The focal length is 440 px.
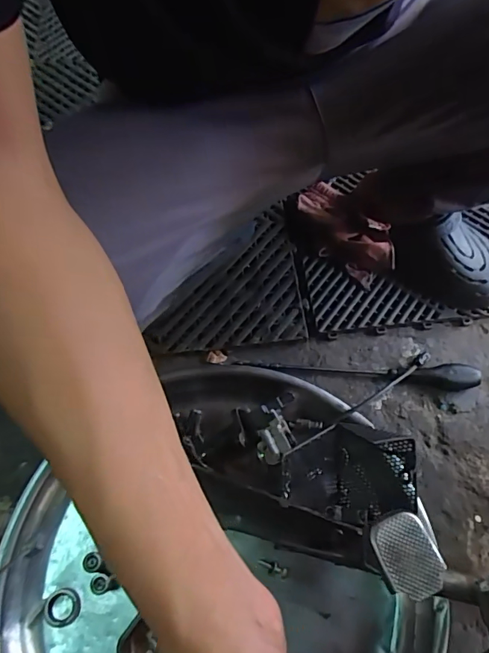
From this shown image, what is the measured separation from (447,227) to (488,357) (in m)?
0.199

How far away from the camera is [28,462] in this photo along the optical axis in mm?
555

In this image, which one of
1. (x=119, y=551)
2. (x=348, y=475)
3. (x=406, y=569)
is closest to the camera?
(x=119, y=551)

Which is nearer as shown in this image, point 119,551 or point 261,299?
point 119,551

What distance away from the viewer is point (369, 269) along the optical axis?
671 millimetres

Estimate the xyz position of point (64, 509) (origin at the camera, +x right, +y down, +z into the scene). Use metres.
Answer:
(-0.216, 0.218, 0.530)

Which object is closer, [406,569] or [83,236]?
[83,236]

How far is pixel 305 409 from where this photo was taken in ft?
1.921

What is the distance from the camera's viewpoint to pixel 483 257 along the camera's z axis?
0.634 metres

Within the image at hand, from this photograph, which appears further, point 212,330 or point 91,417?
point 212,330

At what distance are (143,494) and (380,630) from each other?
16.97 inches

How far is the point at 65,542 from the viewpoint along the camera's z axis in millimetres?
520

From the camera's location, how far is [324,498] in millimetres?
544

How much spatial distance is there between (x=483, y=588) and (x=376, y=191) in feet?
1.671

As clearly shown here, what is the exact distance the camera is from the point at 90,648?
1.561 ft

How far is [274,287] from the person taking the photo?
659 millimetres

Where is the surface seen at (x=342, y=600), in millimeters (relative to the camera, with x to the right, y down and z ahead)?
(110, 307, 491)

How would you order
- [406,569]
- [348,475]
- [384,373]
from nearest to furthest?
1. [406,569]
2. [348,475]
3. [384,373]

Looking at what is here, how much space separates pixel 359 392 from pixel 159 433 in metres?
0.443

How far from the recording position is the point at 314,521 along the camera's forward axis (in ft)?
1.524

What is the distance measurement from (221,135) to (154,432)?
0.992 feet

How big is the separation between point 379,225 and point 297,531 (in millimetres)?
423

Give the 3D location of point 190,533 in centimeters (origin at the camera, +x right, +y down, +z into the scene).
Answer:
(-2.4, 9.3, 19.7)
